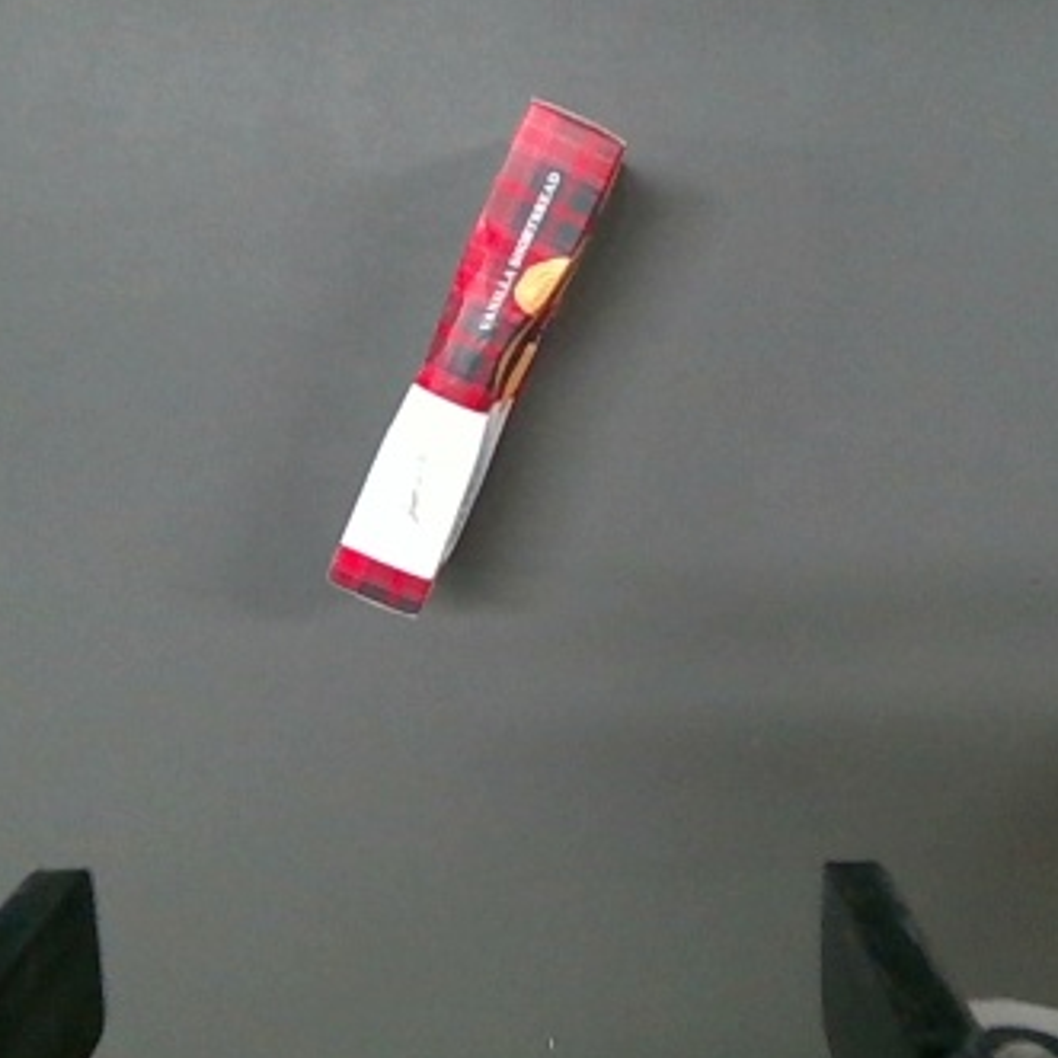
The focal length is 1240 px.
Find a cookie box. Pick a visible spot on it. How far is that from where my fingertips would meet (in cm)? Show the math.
Where the fingertips would meet: at (450, 874), depth: about 16.3 cm
Cookie box: at (481, 346), depth: about 48.8 cm
Forward = object depth - fingertip depth = 48.8 - 16.3 = 32.5 cm
Right of the fingertips: about -1.2 cm
Down from the fingertips: about -10.4 cm
Distance = sqrt(forward^2 + right^2 + down^2) = sqrt(32.5^2 + (-1.2)^2 + (-10.4)^2) = 34.1 cm
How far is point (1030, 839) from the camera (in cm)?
62.2
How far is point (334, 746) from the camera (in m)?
0.624
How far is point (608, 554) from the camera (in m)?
0.606
